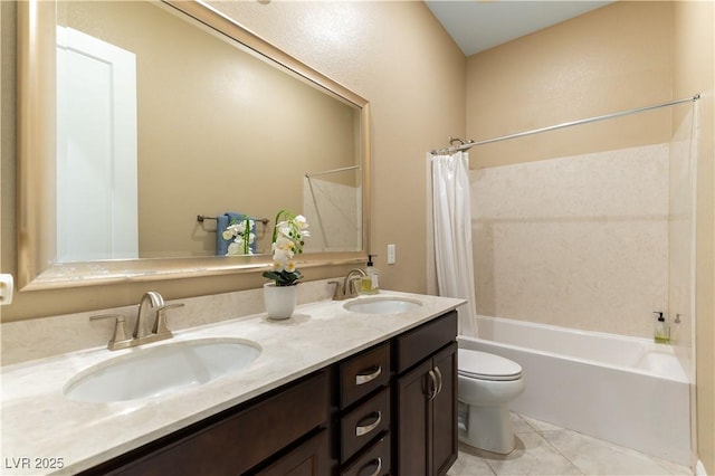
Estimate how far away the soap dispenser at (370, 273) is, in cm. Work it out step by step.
Edge pixels: (369, 254), (369, 293)
True size: about 21.4 cm
Apparent size = 293 - 254 = 39 px
Focal length: about 310 px
Distance = focal length * true size / apparent size = 310 * 21.4 / 39 = 170.1 cm
